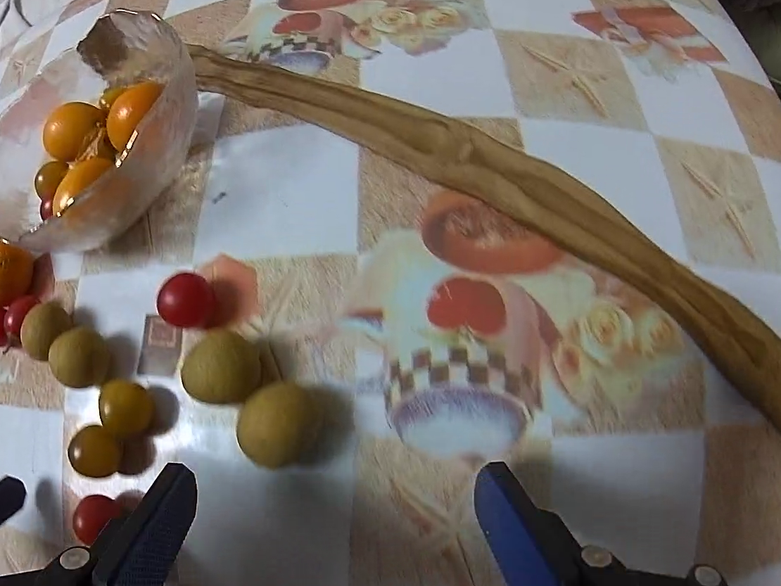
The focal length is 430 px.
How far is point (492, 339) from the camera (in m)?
0.14
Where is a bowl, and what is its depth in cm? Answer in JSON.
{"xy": [127, 46], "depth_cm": 16.5}
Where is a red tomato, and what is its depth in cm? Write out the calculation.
Location: (186, 300)
Opposite edges: (186, 272), (186, 327)
Apparent size = 327 - 272 = 55 px
Actual size ~ 1.9 cm
Depth = focal length * actual size / apparent size = 430 * 1.9 / 55 = 14.9 cm
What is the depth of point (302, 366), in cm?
14.8
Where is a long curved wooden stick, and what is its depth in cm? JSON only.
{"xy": [444, 150], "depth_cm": 14.1}
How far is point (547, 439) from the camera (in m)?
0.13
